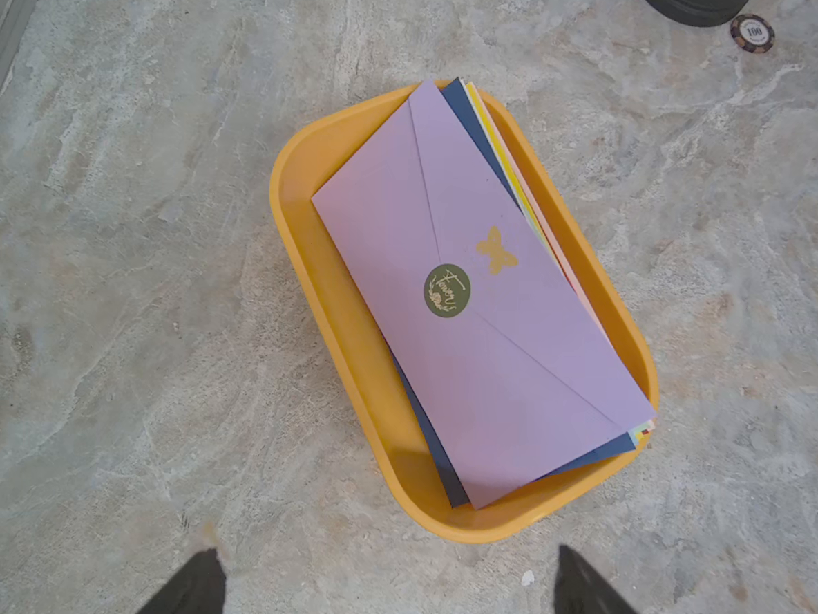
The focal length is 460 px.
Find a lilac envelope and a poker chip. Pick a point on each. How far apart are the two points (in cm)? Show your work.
Lilac envelope: pixel (526, 389), depth ~ 25.1 cm
Poker chip: pixel (751, 32), depth ~ 41.5 cm
Gap in the image plane ~ 36.9 cm
Depth gap = 41.5 - 25.1 = 16.4 cm
Total distance = sqrt(gap in the image plane**2 + depth gap**2) = sqrt(36.9**2 + 16.4**2) = 40.4 cm
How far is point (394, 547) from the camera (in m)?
0.280
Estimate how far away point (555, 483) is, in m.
0.242
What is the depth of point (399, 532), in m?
0.282
